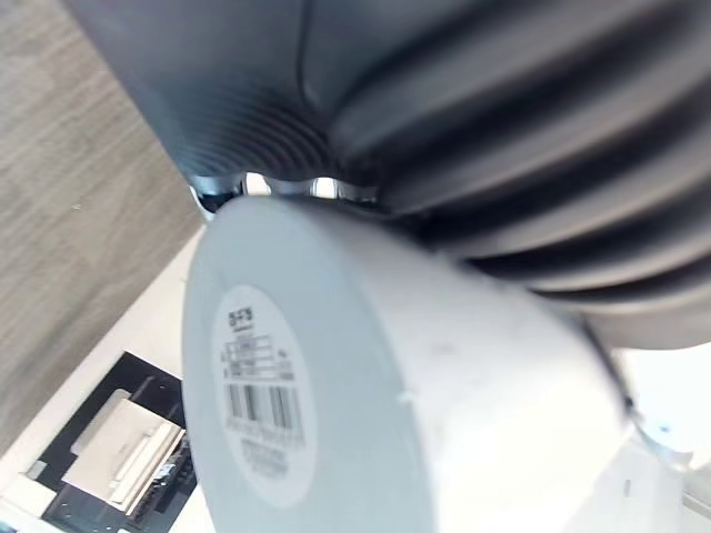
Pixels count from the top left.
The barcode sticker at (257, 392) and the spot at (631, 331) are 79 mm apart.
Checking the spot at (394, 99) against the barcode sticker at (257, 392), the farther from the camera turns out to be the barcode sticker at (257, 392).
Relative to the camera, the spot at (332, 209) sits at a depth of 66 mm.
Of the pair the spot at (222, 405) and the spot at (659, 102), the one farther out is the spot at (222, 405).
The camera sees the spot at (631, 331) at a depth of 65 mm.
